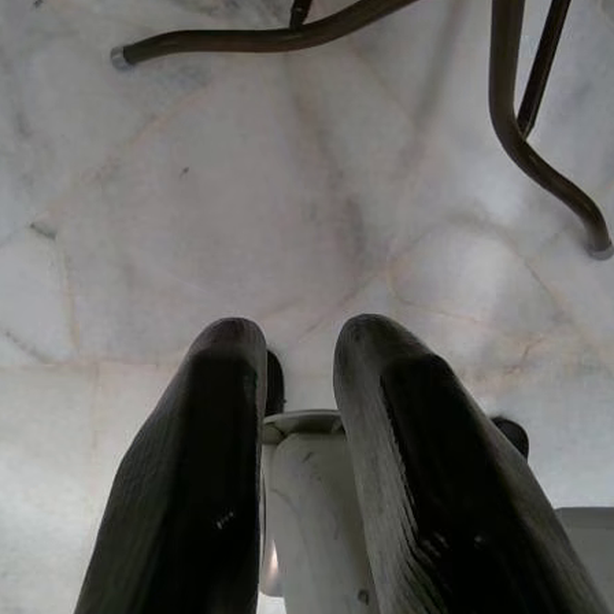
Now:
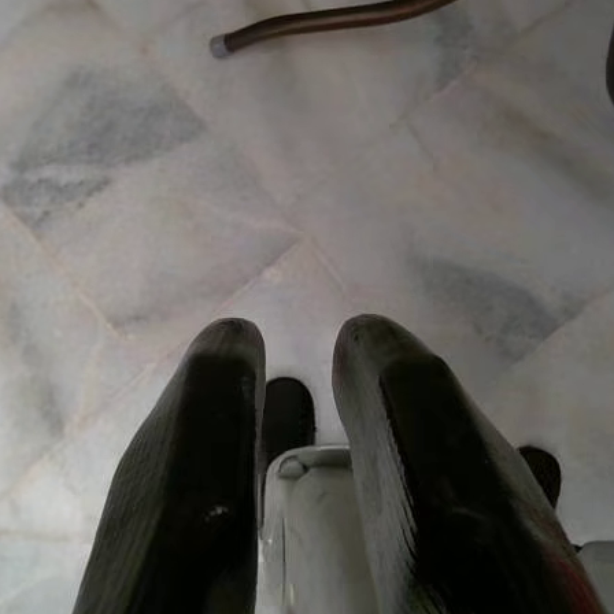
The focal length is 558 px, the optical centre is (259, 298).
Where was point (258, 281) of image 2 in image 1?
hidden
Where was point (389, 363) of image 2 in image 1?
on the gripper
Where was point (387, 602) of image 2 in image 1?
on the gripper
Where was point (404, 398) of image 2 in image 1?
on the gripper
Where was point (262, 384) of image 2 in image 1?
on the gripper
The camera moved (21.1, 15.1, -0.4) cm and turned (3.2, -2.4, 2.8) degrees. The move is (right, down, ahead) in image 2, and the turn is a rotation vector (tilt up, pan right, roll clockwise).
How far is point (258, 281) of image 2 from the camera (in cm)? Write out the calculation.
Same point in image 1: hidden, so can't triangulate
Estimated depth ≈ 66.6 cm
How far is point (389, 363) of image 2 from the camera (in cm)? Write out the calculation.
Same point in image 1: it moves with the camera, so can't triangulate
Estimated depth ≈ 7.6 cm
